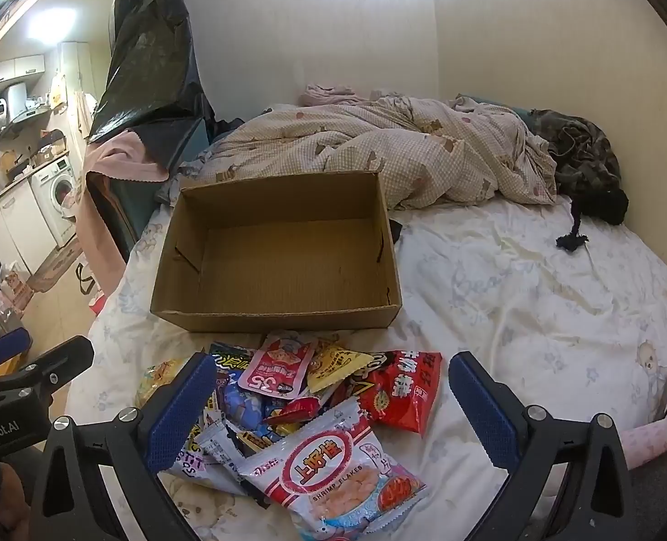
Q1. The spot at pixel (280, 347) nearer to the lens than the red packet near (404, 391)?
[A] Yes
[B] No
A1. B

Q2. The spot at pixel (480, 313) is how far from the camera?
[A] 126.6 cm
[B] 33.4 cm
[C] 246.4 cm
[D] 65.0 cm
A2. B

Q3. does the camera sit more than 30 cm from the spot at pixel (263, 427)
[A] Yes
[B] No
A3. B

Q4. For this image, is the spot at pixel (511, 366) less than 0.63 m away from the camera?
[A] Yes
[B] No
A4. A

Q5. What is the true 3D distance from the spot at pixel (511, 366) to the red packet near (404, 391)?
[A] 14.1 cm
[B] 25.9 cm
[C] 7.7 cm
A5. A

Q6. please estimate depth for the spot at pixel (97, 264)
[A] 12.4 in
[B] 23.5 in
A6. B

